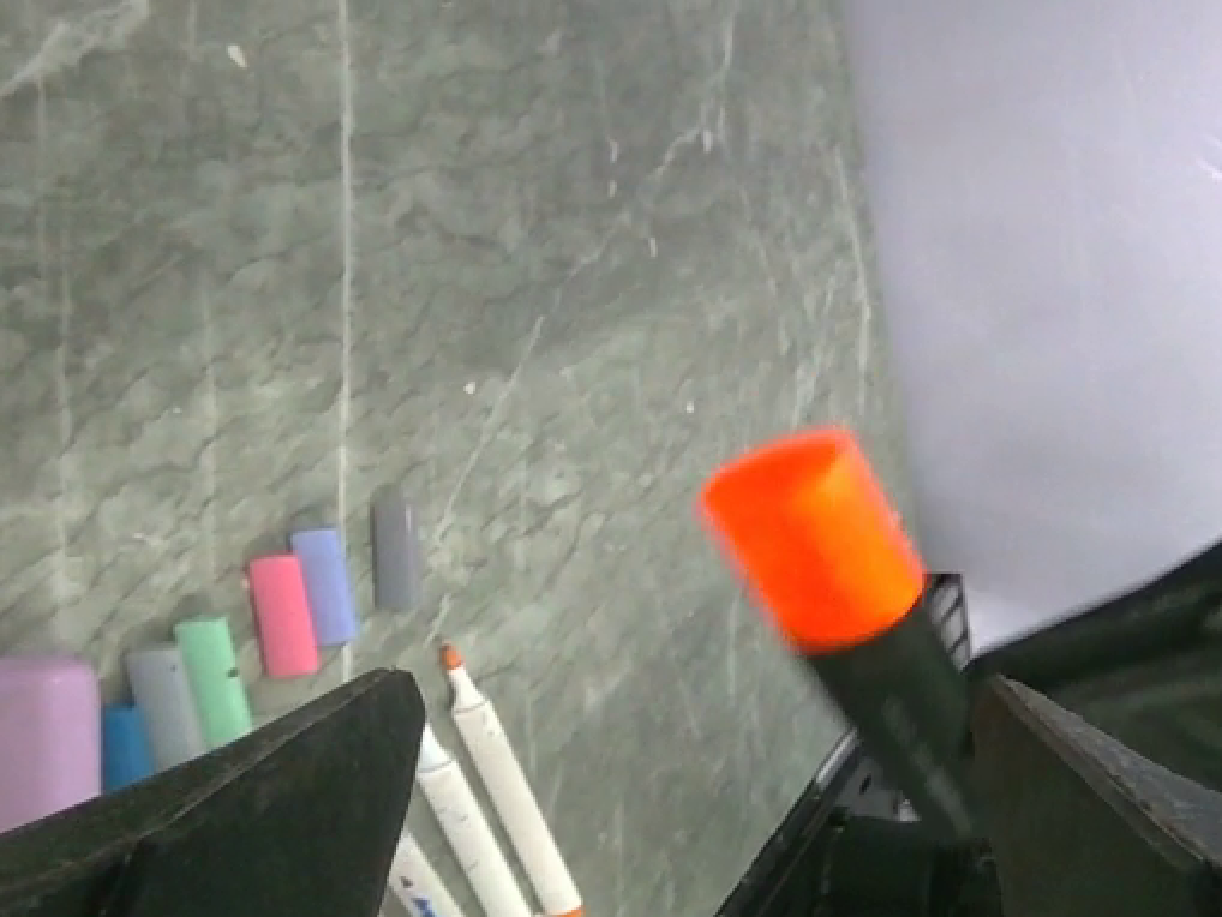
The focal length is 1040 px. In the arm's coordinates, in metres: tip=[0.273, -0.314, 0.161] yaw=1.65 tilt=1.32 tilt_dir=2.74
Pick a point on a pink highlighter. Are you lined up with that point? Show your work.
Pink highlighter: pixel (30, 694)
Going straight down, the gripper lands at: (105, 698)
Gap right in the image ≈ -0.022 m
Gap up in the image ≈ 0.000 m
Image right, in the arm's axes = (cos(yaw), sin(yaw)) = (cos(1.65), sin(1.65)) = (-0.079, 0.997)
Image up, in the arm's axes = (-sin(yaw), cos(yaw)) = (-0.997, -0.079)
Move = gap right · image right + gap up · image up = -0.022 · (-0.079, 0.997) + 0.000 · (-0.997, -0.079) = (0.002, -0.022) m
Goal = tip + move = (0.273, -0.314) + (0.002, -0.022) = (0.275, -0.336) m
Length of the move = √(0.002² + (-0.022)²) = 0.022 m
Lined up (within 0.02 m)? 0.022 ≥ 0.02, so no
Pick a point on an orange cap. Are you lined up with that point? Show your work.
Orange cap: pixel (800, 514)
Going straight down, the gripper lands at: (105, 698)
Gap right in the image ≈ 0.011 m
Gap up in the image ≈ 0.027 m
Image right, in the arm's axes = (cos(yaw), sin(yaw)) = (cos(1.65), sin(1.65)) = (-0.079, 0.997)
Image up, in the arm's axes = (-sin(yaw), cos(yaw)) = (-0.997, -0.079)
Move = gap right · image right + gap up · image up = 0.011 · (-0.079, 0.997) + 0.027 · (-0.997, -0.079) = (-0.028, 0.009) m
Goal = tip + move = (0.273, -0.314) + (-0.028, 0.009) = (0.245, -0.305) m
Length of the move = √((-0.028)² + 0.009²) = 0.029 m
Lined up (within 0.02 m)? 0.029 ≥ 0.02, so no
